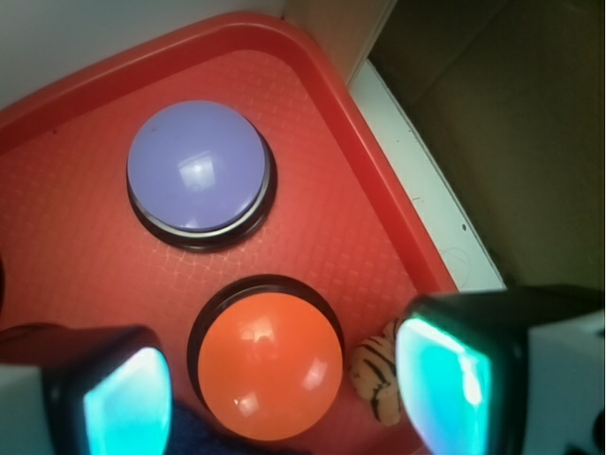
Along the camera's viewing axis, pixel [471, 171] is 8 inches out.
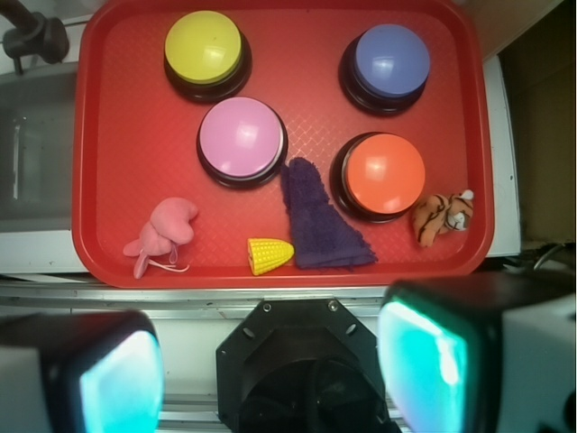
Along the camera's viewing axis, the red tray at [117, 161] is 11 inches out.
